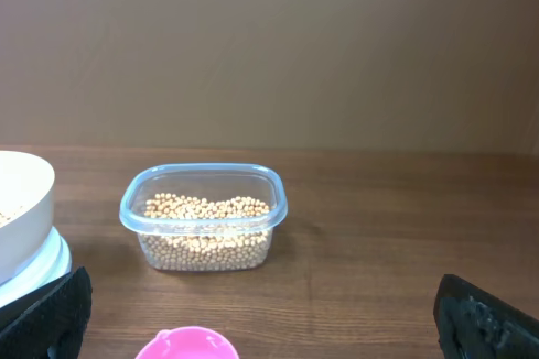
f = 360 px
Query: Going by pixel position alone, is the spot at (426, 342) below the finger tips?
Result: yes
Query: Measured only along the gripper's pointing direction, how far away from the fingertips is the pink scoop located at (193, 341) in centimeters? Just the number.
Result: 10.6
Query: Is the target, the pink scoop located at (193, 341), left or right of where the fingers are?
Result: left
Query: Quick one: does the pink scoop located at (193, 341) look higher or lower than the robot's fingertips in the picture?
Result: lower
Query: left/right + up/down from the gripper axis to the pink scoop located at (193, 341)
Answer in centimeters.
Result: left 5.1 / down 15.3
